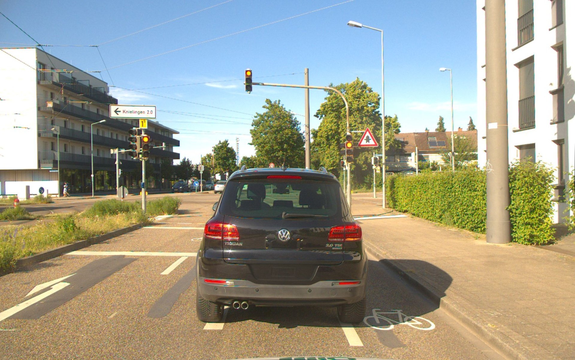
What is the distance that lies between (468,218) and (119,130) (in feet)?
239

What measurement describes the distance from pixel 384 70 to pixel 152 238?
15248 mm

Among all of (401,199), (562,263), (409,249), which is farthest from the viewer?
(401,199)

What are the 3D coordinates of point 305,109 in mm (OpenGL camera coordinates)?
(1457, 6894, -51730)

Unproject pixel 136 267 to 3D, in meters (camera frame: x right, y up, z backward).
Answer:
(-2.74, -1.52, -8.52)

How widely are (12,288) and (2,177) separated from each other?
59.1 m

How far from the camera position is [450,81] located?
31655 mm

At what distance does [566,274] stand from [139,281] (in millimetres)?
6397

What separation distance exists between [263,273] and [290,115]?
62.9 meters

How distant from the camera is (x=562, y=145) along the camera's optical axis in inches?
603

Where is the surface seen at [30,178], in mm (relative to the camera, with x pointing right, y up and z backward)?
(-31145, -126, -57451)

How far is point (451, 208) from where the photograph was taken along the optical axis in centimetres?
1478

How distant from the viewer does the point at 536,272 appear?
7384mm

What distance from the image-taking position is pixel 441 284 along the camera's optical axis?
22.4 ft

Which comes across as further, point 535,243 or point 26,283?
point 535,243

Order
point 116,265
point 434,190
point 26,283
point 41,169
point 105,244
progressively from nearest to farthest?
1. point 26,283
2. point 116,265
3. point 105,244
4. point 434,190
5. point 41,169

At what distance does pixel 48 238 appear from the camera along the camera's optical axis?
36.6ft

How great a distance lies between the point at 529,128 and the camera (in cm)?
1682

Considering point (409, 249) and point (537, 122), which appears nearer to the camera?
point (409, 249)

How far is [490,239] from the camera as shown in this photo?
35.9 ft

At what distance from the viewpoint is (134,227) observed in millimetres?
14953

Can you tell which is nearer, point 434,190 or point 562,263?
point 562,263

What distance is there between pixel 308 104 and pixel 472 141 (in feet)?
80.2
